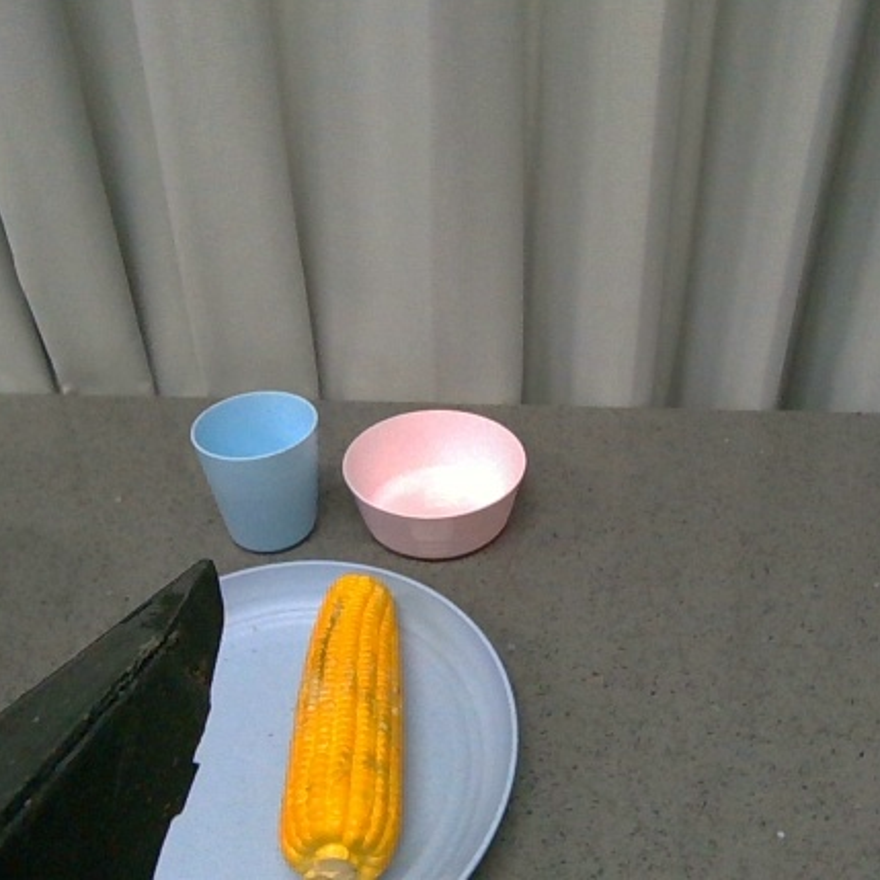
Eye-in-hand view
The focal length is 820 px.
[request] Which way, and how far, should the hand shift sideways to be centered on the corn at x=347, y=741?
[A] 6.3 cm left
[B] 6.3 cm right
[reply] [A]
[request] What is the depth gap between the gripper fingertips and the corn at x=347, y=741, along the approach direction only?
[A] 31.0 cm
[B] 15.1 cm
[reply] [B]
